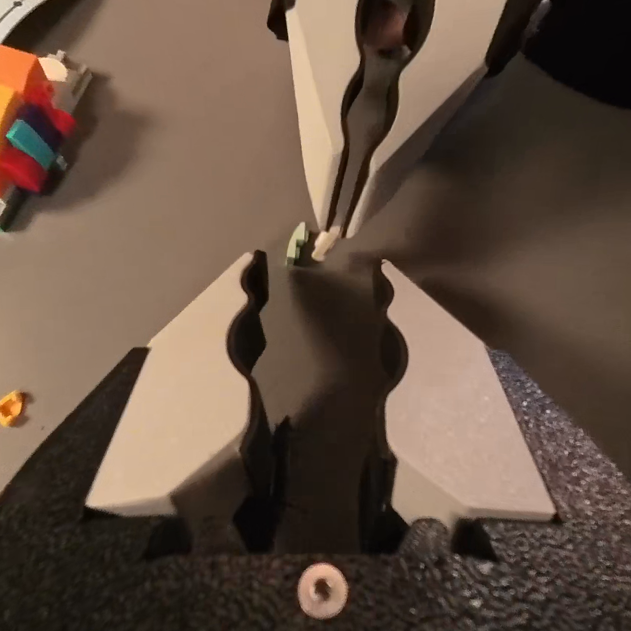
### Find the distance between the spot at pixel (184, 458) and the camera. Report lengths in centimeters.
7.0 cm

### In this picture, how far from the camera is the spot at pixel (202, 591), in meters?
0.050 m

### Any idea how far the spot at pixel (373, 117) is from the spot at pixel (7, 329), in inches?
6.9 in

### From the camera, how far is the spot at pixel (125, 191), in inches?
6.5 in

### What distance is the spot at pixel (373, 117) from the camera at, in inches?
7.7 in

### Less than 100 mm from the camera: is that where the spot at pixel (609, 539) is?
yep

